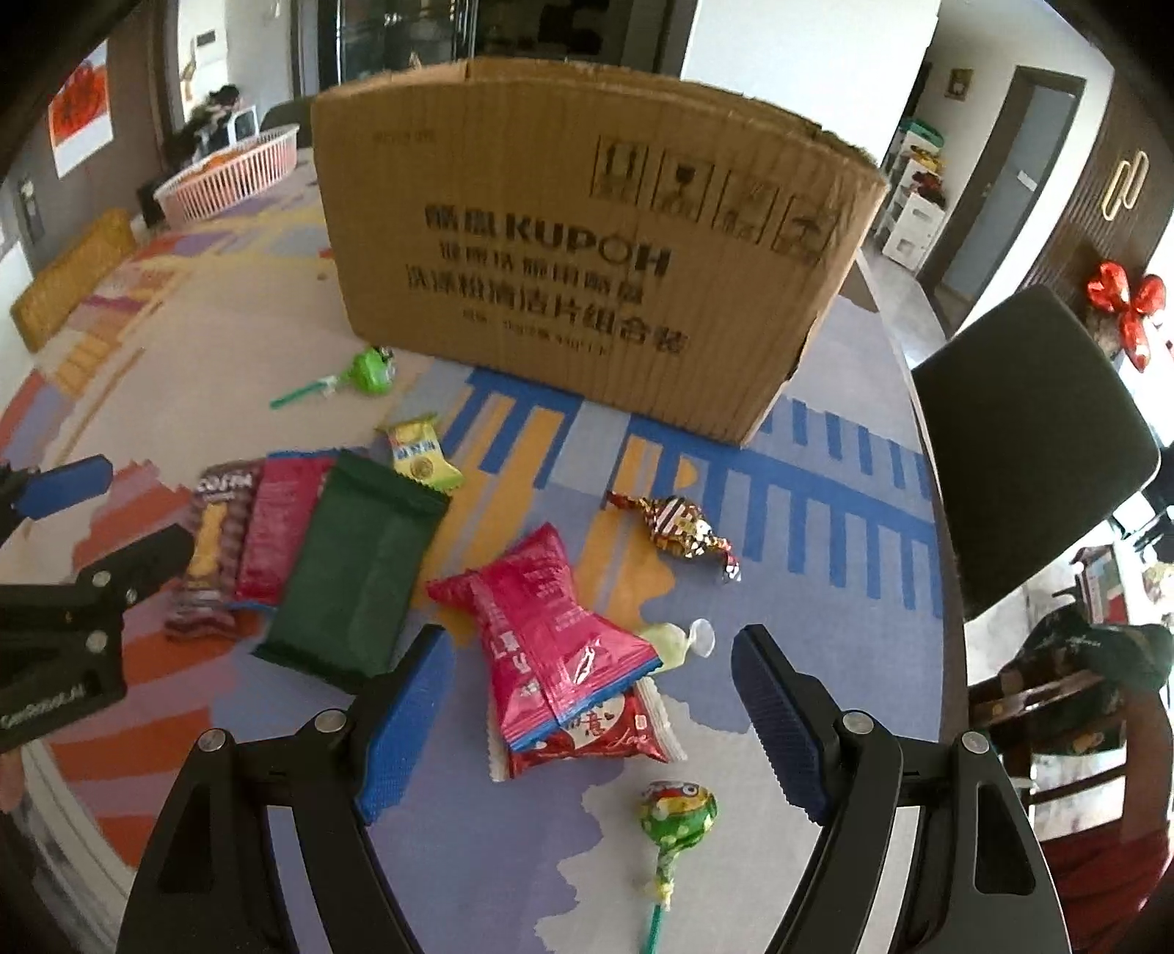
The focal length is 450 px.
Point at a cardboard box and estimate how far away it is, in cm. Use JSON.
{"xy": [642, 243], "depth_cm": 14.1}
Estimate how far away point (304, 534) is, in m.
0.148
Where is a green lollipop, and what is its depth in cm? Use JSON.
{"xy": [679, 813], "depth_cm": 11.4}
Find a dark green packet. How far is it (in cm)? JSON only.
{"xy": [336, 627], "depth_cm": 13.4}
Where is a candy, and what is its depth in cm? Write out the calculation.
Pixel: (679, 528)
Endpoints: (607, 494), (731, 549)
Size in the image = √((731 - 607)² + (549 - 494)²) = 136 px
Actual size ≈ 5.6 cm
Depth = focal length × actual size / size in the image = 450 × 5.6 / 136 = 18.5 cm
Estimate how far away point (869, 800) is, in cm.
4.9
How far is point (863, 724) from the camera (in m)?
0.067
